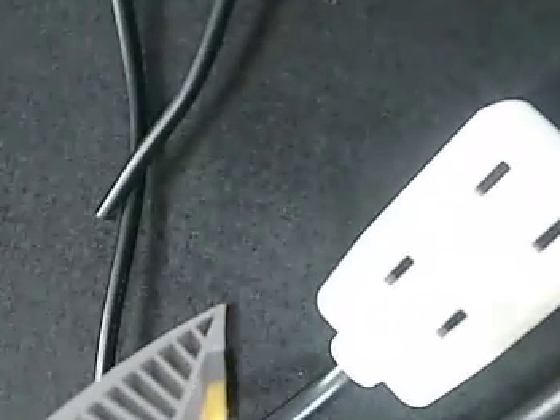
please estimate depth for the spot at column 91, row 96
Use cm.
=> 15.6
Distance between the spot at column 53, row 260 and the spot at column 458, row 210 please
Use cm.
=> 9.9
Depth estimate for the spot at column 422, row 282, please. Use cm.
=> 11.1
